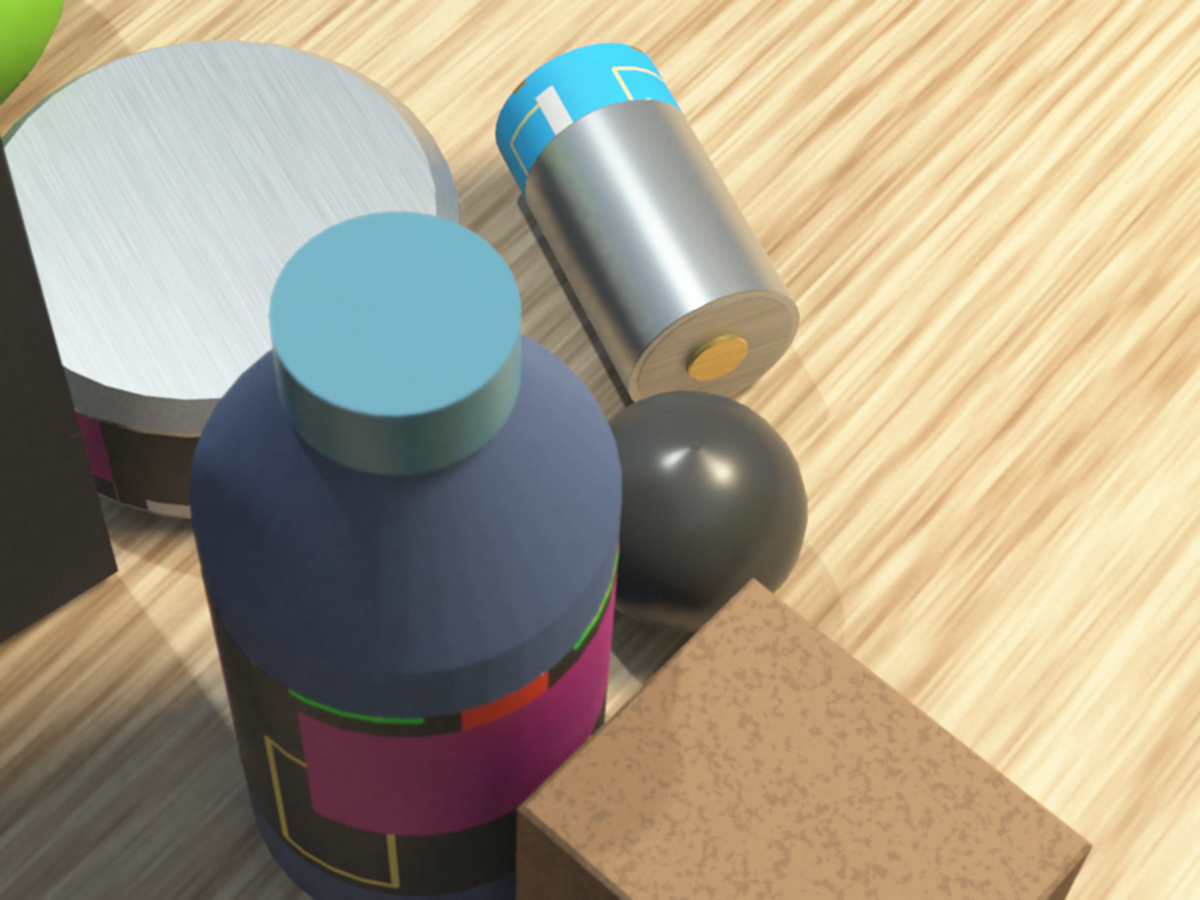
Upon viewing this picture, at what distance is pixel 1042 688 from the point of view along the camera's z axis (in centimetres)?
40.4

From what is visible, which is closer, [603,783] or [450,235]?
[450,235]

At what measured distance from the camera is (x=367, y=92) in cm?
42.4

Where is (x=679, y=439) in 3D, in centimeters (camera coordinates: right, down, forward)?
(1.3, -0.2, 38.1)

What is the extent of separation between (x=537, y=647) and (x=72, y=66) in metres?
0.212

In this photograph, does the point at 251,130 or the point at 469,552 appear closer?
the point at 469,552

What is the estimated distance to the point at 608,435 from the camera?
322mm

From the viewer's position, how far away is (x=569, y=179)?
424 mm

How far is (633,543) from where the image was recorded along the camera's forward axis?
1.247 ft

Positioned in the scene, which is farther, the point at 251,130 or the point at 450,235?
the point at 251,130

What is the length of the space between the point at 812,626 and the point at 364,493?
0.259ft

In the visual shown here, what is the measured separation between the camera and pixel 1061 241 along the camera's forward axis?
45.6 cm

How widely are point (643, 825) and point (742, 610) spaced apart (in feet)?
0.119

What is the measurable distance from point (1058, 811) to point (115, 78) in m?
0.205

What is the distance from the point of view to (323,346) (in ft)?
0.930

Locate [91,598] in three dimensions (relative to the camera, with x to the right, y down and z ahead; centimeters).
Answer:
(-8.6, 2.5, 40.7)

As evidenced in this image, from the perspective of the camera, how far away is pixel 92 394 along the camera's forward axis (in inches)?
15.35
